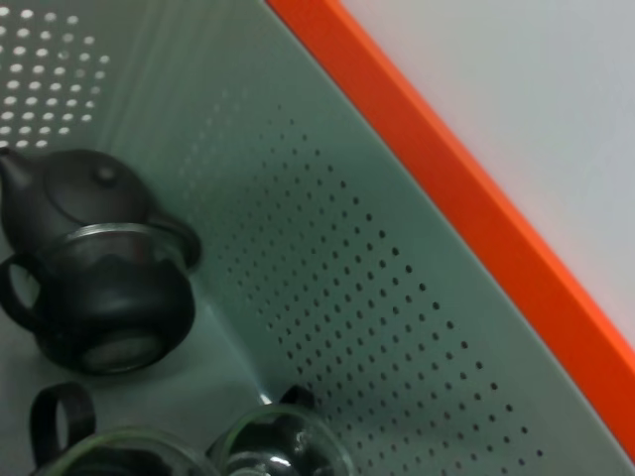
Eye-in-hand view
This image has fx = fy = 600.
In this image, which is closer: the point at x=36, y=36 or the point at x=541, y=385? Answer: point at x=541, y=385
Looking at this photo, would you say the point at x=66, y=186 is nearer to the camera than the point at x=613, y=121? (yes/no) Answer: No
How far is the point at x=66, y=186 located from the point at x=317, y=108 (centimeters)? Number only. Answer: 13.3
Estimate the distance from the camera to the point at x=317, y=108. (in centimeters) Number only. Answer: 27.3
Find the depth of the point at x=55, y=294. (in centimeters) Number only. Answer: 26.6
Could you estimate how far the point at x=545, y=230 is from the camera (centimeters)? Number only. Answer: 24.0
